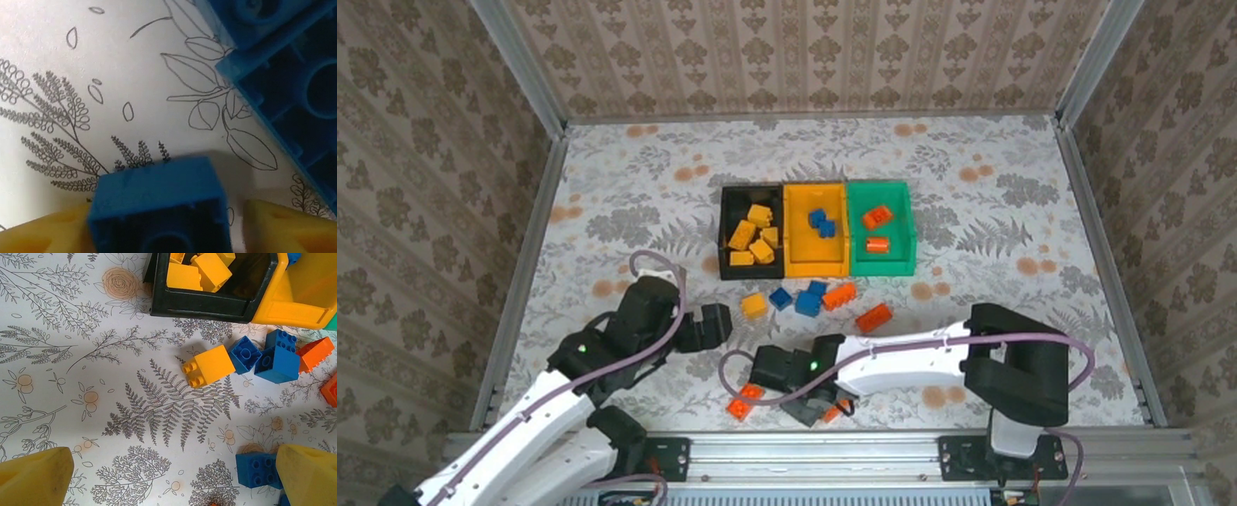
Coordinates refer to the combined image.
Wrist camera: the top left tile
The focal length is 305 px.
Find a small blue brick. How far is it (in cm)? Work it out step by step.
Pixel: (151, 197)
Opposite edges: (92, 236), (226, 220)
Apparent size = sqrt((226 - 92)^2 + (236 - 220)^2) = 135 px
Real size: about 3.2 cm
Depth = focal length * real size / apparent size = 305 * 3.2 / 135 = 7.2 cm
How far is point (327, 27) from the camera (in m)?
0.068
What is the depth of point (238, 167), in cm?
9.3
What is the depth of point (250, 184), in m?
0.095
